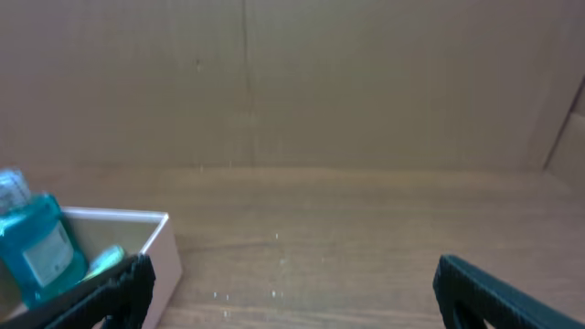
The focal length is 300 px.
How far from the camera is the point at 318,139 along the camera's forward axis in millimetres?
649

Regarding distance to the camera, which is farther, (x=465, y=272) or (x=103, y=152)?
(x=103, y=152)

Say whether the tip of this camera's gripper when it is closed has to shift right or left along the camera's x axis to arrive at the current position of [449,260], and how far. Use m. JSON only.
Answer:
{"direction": "right", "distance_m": 0.047}

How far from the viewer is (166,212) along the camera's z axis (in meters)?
0.538

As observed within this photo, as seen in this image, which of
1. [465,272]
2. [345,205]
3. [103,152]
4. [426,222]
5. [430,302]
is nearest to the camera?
[465,272]

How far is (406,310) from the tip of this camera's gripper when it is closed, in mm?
332

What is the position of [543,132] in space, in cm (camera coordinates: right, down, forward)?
(53.3, -6.6, 61.7)

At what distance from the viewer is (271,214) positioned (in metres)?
0.532

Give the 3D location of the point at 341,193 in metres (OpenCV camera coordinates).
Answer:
(0.102, 0.059, 0.588)

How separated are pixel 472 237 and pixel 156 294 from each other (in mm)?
464

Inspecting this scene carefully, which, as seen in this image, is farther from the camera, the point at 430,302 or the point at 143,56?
the point at 143,56

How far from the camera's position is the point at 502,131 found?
0.620 metres

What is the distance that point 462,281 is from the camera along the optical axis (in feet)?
0.259

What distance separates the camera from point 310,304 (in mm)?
367

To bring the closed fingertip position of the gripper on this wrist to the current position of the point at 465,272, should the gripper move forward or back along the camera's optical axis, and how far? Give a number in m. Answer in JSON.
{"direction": "back", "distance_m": 0.017}

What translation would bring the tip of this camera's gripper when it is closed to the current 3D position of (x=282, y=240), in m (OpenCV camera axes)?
(-0.011, 0.088, 0.376)

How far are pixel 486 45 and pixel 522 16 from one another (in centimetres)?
6.6

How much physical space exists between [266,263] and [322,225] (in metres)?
0.122

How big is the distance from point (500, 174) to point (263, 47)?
1.889 feet

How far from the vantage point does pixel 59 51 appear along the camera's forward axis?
58.7 centimetres

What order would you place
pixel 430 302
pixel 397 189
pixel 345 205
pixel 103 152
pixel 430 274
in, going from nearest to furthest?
pixel 430 302 → pixel 430 274 → pixel 345 205 → pixel 397 189 → pixel 103 152

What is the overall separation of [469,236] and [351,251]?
0.198 meters

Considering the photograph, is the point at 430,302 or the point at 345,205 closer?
the point at 430,302

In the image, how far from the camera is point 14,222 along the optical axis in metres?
0.306

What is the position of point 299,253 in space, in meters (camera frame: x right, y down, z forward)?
(0.014, 0.135, 0.444)

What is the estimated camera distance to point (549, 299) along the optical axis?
0.369 metres

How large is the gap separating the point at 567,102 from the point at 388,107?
35.2 cm
